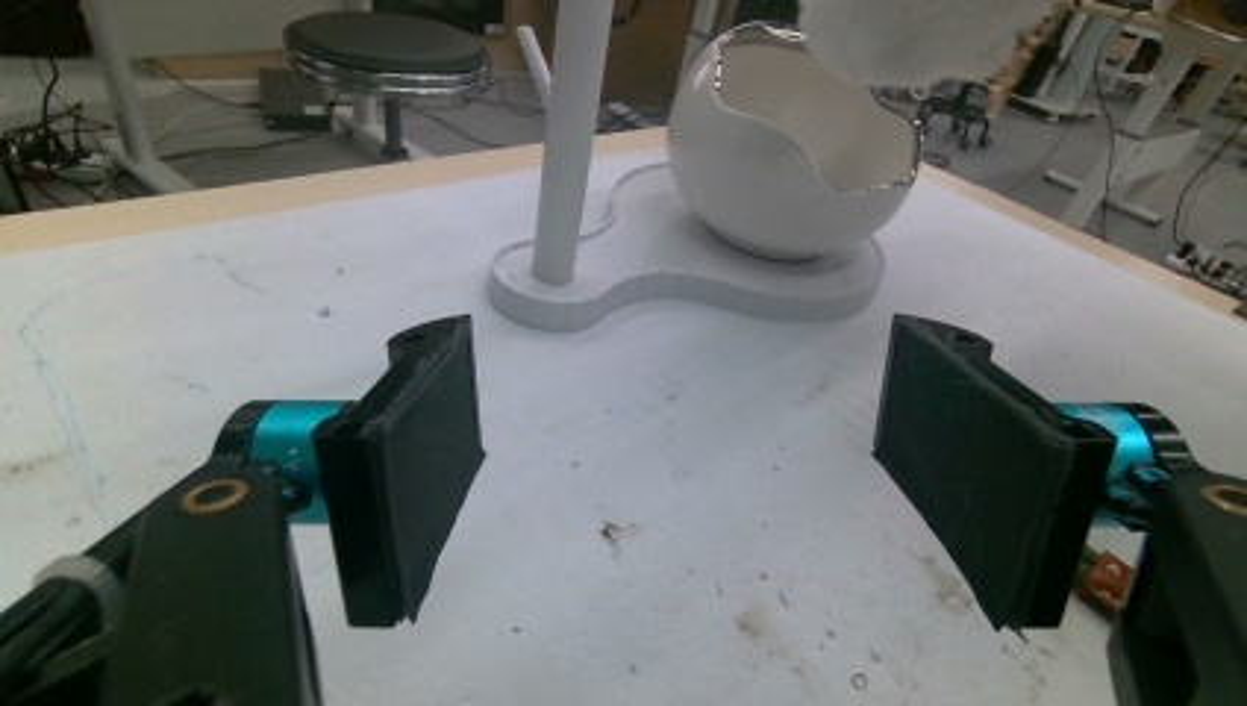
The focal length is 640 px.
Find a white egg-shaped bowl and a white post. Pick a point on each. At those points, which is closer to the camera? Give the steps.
White egg-shaped bowl: pixel (795, 154), depth ≈ 29.0 cm
White post: pixel (583, 30), depth ≈ 23.4 cm
Comparison: 23.4 < 29.0
Closer to the camera: white post
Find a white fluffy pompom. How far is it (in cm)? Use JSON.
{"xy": [877, 57], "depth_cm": 26.7}
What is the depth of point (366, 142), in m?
1.857
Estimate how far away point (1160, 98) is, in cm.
242.5
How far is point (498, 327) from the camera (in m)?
0.283
